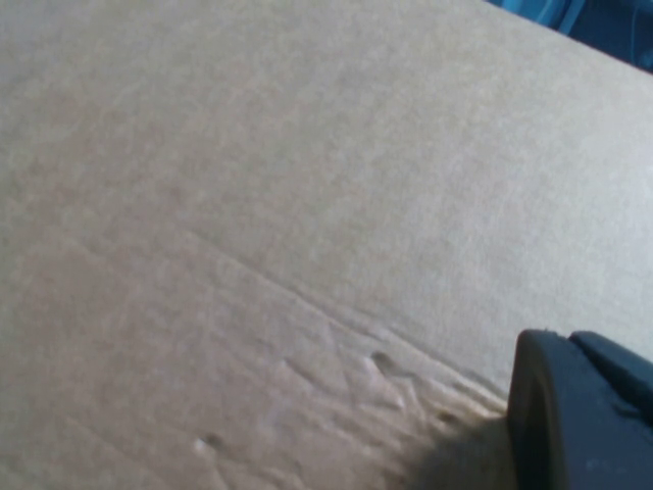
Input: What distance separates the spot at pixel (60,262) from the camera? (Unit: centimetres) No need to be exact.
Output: I'd say 23 centimetres.
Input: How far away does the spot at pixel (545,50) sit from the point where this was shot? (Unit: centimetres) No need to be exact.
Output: 34 centimetres.
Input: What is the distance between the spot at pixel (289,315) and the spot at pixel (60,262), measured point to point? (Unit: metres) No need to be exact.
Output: It's about 0.09 metres.
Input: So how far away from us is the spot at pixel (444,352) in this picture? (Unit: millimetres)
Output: Roughly 231 millimetres from the viewpoint.
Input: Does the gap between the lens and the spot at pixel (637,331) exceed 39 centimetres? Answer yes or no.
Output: No
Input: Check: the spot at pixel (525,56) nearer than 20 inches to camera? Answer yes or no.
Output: Yes
